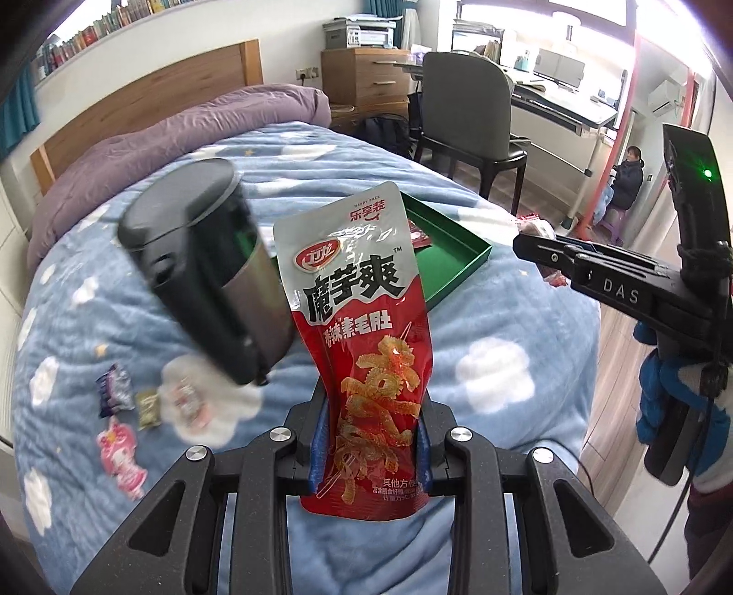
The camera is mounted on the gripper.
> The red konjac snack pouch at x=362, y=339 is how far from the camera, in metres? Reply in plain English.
The red konjac snack pouch at x=362, y=339 lies at roughly 0.099 metres from the camera.
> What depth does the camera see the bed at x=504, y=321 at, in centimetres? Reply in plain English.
In this image, the depth of the bed at x=504, y=321 is roughly 37.0 centimetres.
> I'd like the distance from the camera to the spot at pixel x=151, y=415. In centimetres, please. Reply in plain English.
In camera coordinates, the spot at pixel x=151, y=415 has a depth of 26.7 centimetres.
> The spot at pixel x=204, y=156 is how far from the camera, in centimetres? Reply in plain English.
Measured from the camera, the spot at pixel x=204, y=156 is 78.5 centimetres away.
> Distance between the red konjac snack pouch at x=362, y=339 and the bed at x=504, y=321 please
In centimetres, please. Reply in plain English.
Measured in 3D, the distance from the red konjac snack pouch at x=362, y=339 to the bed at x=504, y=321 is 33.6 centimetres.
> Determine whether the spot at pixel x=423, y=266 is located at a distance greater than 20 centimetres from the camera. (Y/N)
Y.
